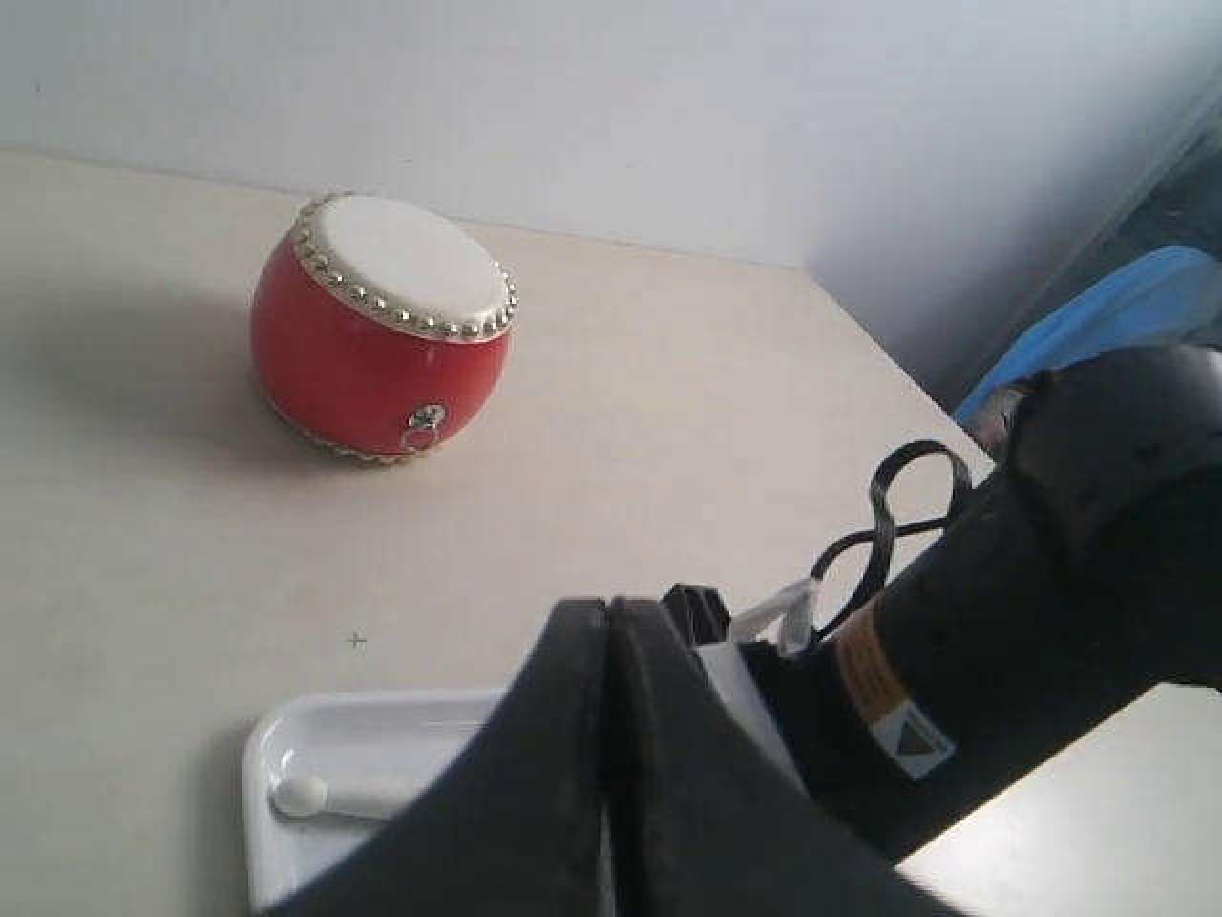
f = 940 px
Let's figure out how wide the red drum is. (Unit: cm)
Answer: 13.4
